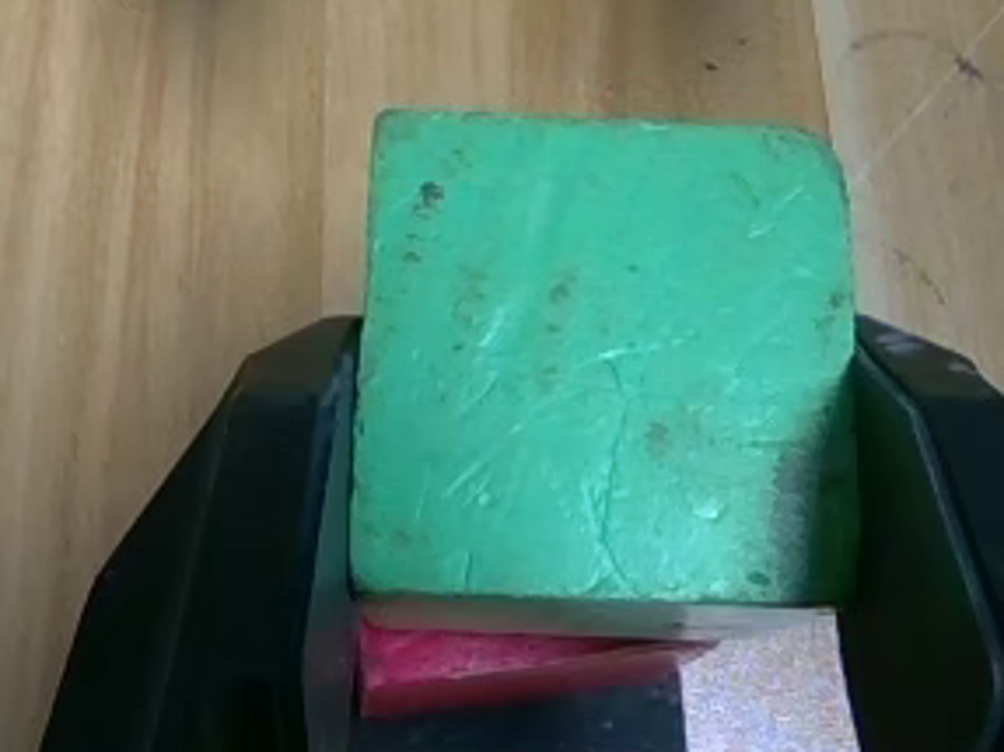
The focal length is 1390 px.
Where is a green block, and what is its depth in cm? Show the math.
Pixel: (613, 309)
Edge pixels: (361, 366), (843, 388)
Size in pixels = √((843 - 361)² + (388 - 366)²) = 483 px
Physical size ≈ 3.8 cm
Distance = focal length · physical size / size in pixels = 1390 · 3.8 / 483 = 10.9 cm
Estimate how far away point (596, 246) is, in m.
0.112
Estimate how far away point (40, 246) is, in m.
0.207
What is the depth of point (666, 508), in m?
0.106
